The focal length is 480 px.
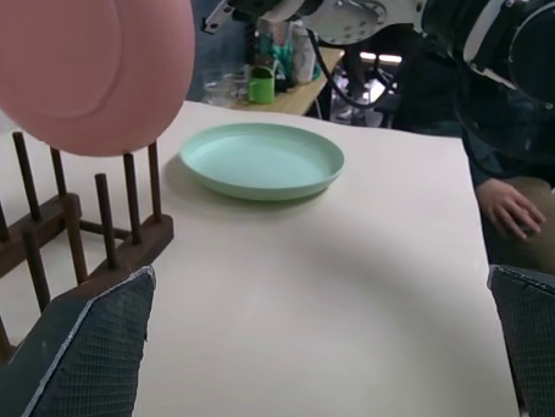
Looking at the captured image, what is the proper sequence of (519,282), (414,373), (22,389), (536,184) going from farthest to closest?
1. (536,184)
2. (414,373)
3. (519,282)
4. (22,389)

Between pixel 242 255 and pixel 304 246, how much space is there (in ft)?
0.192

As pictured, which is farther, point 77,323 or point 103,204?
point 103,204

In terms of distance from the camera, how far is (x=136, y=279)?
0.307ft

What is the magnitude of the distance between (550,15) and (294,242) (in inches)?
10.26

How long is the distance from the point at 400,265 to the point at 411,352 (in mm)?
105

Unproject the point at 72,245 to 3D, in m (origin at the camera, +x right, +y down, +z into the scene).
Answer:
(-0.137, 0.025, 0.319)

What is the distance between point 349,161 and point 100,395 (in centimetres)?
57.4

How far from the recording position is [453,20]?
13.60 inches

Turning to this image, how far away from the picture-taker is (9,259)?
0.376 meters

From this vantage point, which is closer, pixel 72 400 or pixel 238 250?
pixel 72 400

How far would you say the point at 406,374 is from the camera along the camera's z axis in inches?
12.45

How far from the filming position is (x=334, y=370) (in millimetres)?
316

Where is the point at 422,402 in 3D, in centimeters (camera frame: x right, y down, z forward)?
(9.2, 12.4, 29.7)

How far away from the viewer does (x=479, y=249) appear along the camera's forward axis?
0.454 metres

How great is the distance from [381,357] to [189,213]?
24.1cm

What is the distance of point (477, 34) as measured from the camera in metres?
0.333

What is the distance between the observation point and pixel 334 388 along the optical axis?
303 mm

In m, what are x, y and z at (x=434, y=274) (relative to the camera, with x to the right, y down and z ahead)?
(0.136, 0.058, 0.414)

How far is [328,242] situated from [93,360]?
389 mm

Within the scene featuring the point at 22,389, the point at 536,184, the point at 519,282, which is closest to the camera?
the point at 22,389

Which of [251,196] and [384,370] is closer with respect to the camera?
[384,370]

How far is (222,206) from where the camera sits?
49.7 centimetres
